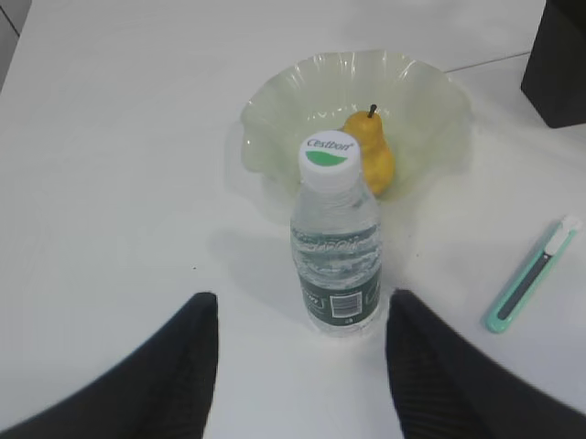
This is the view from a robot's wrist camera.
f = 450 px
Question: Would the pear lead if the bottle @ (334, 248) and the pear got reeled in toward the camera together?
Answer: no

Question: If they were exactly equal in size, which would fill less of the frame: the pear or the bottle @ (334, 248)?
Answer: the pear

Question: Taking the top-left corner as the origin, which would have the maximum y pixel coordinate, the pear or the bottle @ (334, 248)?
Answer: the bottle

